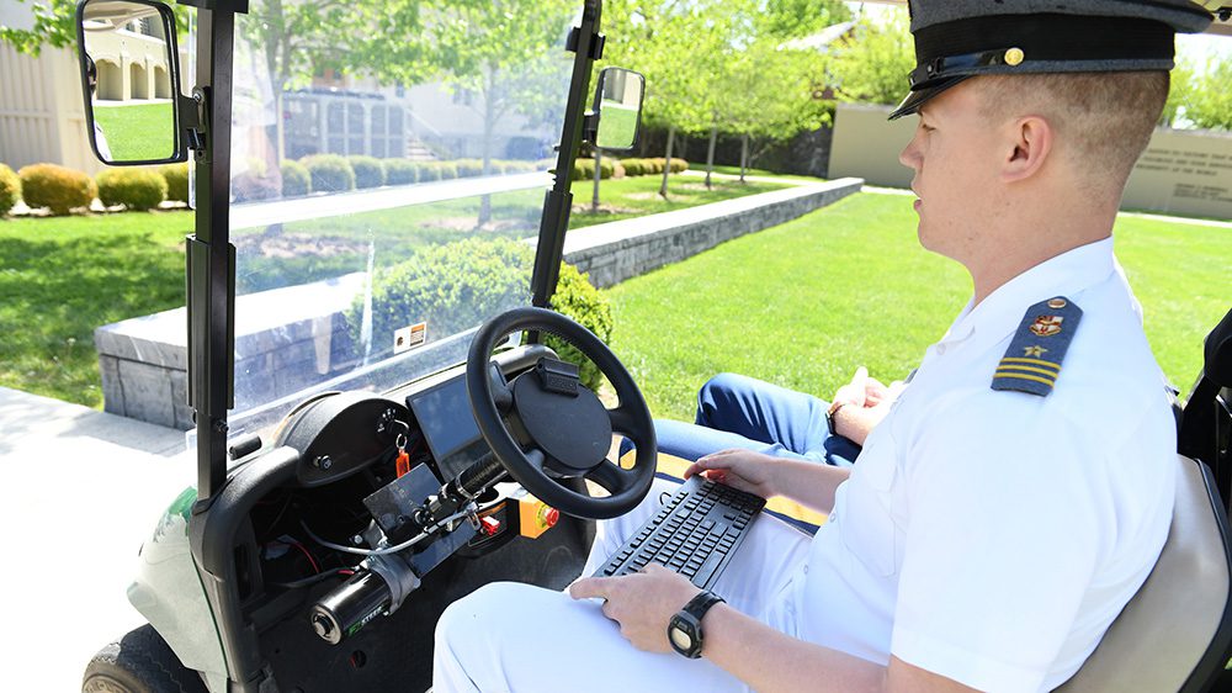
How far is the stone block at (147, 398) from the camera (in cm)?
432.0
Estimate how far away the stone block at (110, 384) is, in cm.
439.5
